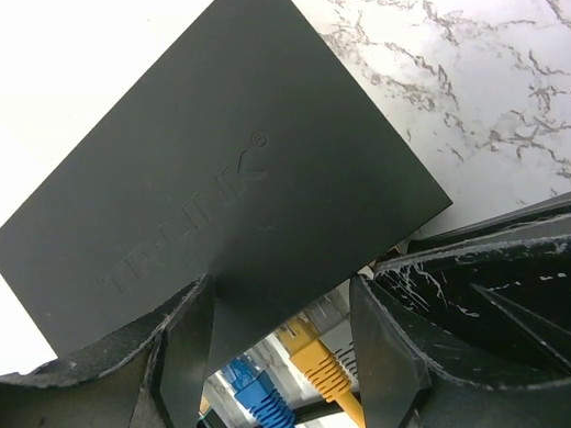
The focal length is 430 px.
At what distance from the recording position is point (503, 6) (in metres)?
0.144

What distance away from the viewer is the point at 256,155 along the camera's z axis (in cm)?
14.4

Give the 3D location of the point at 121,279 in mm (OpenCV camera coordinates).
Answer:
(-63, 25, 163)

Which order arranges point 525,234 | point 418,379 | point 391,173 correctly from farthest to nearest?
1. point 391,173
2. point 525,234
3. point 418,379

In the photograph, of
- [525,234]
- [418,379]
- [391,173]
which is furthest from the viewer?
[391,173]

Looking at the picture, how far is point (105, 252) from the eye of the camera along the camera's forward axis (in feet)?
0.538

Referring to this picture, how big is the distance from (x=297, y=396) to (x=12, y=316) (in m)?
0.148

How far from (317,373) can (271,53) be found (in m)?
0.112

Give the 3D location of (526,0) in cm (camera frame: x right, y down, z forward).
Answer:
(7.9, -7.0, 14.2)

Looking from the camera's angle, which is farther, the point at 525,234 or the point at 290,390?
the point at 290,390

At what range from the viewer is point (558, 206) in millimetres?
108

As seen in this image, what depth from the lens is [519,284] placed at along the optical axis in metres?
0.101

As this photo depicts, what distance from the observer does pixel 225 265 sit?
0.496 feet

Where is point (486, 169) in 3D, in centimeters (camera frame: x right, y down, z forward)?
(7.0, -1.5, 14.9)

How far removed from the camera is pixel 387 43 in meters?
0.154

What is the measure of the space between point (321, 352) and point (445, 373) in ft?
0.312

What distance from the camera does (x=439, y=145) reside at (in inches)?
6.01

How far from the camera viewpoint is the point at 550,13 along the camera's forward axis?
14.0 cm

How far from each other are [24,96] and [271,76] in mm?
129

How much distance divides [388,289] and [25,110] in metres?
0.180

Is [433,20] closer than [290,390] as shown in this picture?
Yes

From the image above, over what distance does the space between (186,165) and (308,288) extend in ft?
0.196

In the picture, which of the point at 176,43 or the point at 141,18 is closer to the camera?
the point at 176,43
